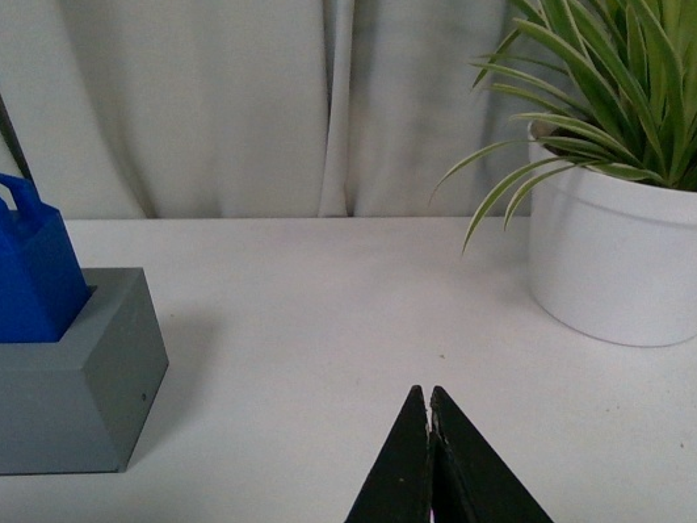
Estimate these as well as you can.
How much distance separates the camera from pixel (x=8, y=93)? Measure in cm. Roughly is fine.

About 47 centimeters from the camera.

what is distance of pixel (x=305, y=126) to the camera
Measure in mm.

I'd say 493 millimeters.

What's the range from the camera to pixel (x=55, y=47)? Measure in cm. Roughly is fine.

I'd estimate 44 centimeters.

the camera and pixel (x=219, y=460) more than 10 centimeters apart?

Yep

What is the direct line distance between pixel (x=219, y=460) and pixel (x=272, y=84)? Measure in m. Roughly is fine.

About 0.32 meters.

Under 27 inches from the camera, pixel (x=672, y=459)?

Yep

